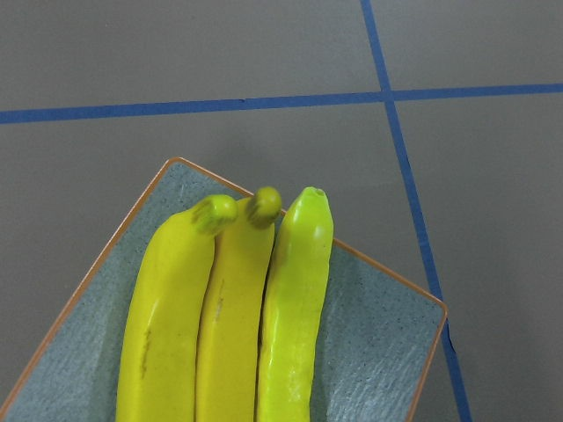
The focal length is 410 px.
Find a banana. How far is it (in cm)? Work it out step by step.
Pixel: (157, 369)
Endpoints: (131, 299), (200, 314)
Apparent size = √((200 − 131)² + (314 − 299)²) = 71 px
Actual size ≈ 4.0 cm
Distance from the camera = focal length × actual size ÷ apparent size = 410 × 4.0 ÷ 71 = 23.1 cm
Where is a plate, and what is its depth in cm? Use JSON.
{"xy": [382, 324], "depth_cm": 27.0}
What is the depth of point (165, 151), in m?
0.323
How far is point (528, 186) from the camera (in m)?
0.387
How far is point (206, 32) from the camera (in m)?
0.354
